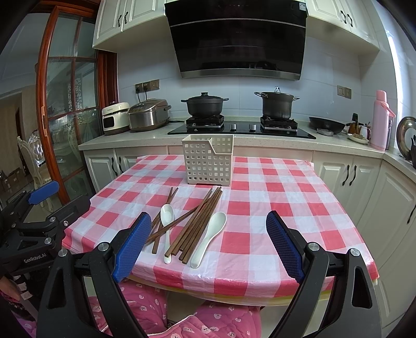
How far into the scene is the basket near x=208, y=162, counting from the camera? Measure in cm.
Approximately 47.3 cm

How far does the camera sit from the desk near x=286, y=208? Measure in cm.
Approximately 37.7 cm

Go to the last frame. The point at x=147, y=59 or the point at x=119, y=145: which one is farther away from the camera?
The point at x=147, y=59

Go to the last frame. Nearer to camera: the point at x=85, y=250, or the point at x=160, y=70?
The point at x=85, y=250

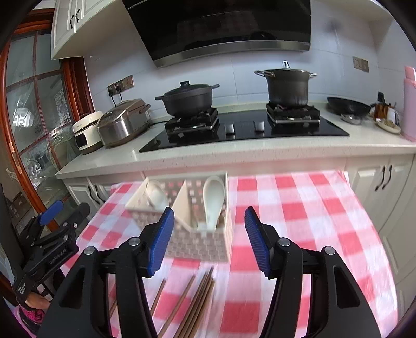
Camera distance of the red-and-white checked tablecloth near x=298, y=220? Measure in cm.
Approximately 29.9 cm

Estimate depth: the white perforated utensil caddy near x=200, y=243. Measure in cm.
Approximately 22.8 cm

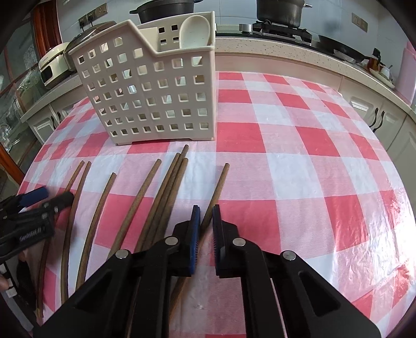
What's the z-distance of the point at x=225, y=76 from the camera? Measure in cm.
Approximately 33.1 cm

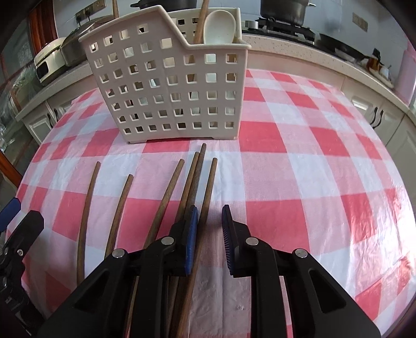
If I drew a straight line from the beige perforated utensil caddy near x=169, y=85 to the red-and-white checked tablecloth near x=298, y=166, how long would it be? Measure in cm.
Approximately 15.4 cm

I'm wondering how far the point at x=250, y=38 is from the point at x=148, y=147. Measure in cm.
Approximately 33.4 cm

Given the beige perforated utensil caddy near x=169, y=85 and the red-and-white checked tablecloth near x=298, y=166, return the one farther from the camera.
The red-and-white checked tablecloth

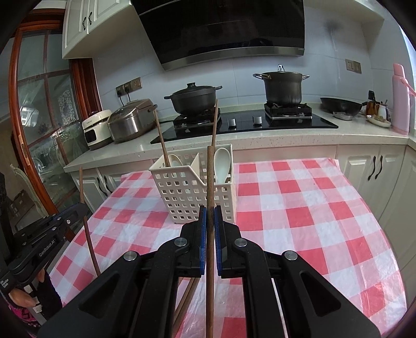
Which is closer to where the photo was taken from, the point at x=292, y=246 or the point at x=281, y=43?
The point at x=292, y=246

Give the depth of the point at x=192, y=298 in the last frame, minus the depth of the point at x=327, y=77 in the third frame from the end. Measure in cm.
-11.7 cm

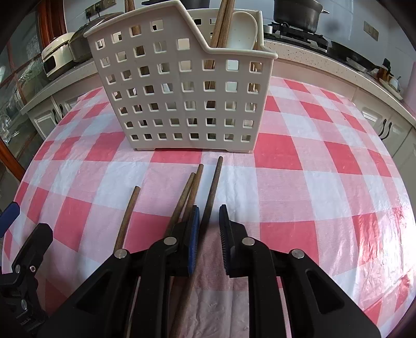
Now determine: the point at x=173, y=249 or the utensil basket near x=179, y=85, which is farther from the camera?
The utensil basket near x=179, y=85

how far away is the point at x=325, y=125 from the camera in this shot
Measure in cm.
Approximately 20.8 cm

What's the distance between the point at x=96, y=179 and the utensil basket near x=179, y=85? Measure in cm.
Approximately 14.1 cm

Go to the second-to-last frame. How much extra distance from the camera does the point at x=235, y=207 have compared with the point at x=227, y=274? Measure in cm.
Approximately 28.6 cm

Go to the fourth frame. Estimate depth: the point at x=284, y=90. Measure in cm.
Approximately 26.6 cm

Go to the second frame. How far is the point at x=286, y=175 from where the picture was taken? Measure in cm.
Approximately 44.3 cm

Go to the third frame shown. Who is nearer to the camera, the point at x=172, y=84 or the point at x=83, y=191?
The point at x=172, y=84

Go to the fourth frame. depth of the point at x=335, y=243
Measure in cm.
Approximately 10.4 cm

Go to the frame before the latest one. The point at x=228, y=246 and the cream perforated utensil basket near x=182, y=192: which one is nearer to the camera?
The point at x=228, y=246

